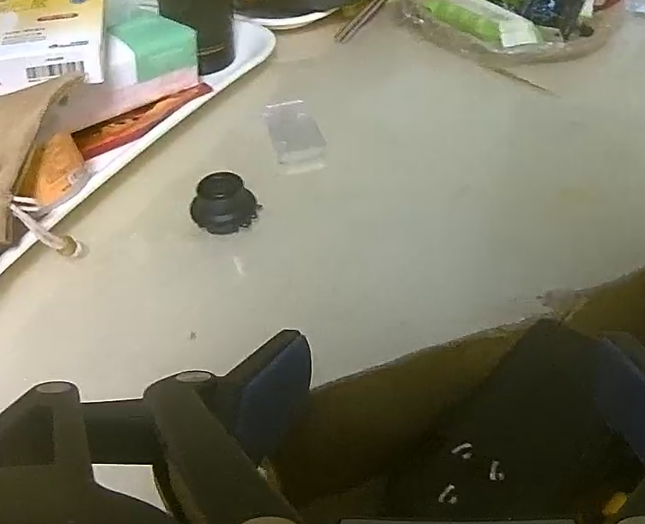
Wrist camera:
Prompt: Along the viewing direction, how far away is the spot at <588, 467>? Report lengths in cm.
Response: Roughly 18.3 cm.

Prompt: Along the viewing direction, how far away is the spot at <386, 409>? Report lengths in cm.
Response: Roughly 22.0 cm.

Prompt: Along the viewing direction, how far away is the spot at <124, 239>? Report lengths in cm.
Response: Roughly 38.2 cm.

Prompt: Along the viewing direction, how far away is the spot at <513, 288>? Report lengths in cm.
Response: Roughly 33.9 cm.

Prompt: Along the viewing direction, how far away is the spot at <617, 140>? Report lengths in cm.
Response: Roughly 43.7 cm.

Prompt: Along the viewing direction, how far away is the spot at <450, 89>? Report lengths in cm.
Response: Roughly 49.6 cm.

